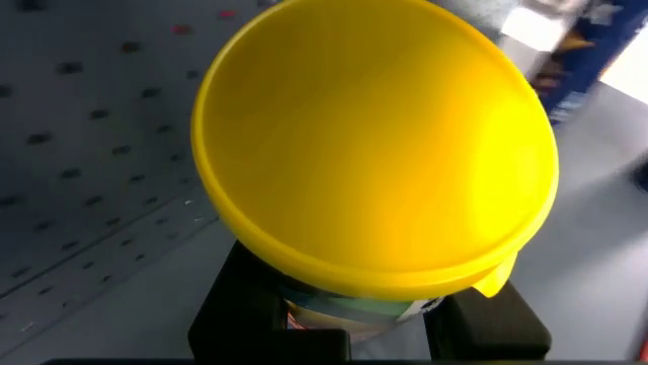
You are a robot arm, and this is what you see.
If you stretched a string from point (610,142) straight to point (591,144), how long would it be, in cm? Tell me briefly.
Straight-line distance, point (610,142) to point (591,144): 2.5 centimetres.
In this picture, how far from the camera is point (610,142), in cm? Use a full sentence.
From the viewpoint of this photo, point (610,142) is 38.3 centimetres away.
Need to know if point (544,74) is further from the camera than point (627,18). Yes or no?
Yes
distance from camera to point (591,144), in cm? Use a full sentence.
The camera is separated from point (591,144) by 37.9 centimetres.
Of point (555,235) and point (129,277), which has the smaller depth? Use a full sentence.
For point (555,235) versus point (129,277), closer to the camera is point (129,277).
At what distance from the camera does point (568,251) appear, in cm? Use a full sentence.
The camera is separated from point (568,251) by 28.8 centimetres.
